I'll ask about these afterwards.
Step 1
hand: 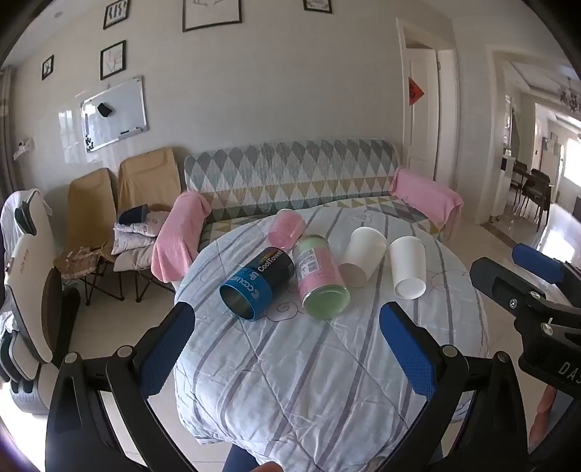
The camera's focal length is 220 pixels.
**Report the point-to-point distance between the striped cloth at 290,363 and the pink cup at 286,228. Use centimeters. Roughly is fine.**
27 centimetres

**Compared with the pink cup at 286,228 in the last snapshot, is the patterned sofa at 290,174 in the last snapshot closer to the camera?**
No

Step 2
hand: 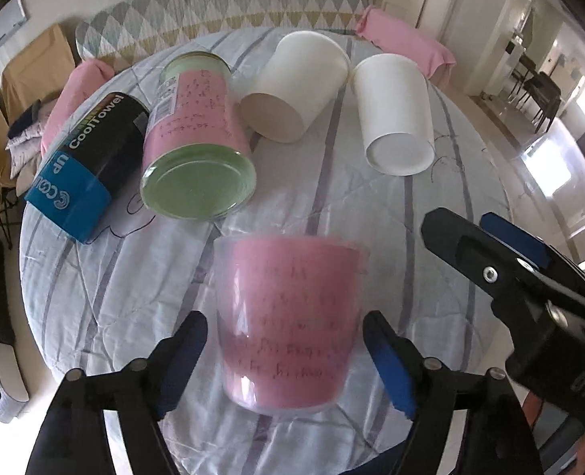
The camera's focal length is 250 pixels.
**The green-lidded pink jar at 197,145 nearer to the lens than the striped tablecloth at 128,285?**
Yes

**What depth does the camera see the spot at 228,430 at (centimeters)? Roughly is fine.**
10 centimetres

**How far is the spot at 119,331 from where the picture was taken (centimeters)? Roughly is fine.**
12 centimetres

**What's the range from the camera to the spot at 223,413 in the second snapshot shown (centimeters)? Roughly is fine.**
11 centimetres

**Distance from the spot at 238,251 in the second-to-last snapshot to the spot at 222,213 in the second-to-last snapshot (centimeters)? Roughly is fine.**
100 centimetres

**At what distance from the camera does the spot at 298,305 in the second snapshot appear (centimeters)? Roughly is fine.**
9 centimetres

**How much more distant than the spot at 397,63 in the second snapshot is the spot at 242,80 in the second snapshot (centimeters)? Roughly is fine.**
8 centimetres

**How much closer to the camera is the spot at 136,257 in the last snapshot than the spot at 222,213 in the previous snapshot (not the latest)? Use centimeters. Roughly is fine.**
125 centimetres

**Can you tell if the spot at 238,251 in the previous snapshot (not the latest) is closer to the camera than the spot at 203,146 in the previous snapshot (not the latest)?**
Yes

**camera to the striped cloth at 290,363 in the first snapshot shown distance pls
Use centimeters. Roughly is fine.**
24 centimetres

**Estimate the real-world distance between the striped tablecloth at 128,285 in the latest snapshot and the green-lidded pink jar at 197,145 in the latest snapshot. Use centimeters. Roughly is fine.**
10 centimetres

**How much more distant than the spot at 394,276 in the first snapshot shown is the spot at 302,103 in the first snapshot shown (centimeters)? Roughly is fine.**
108 centimetres

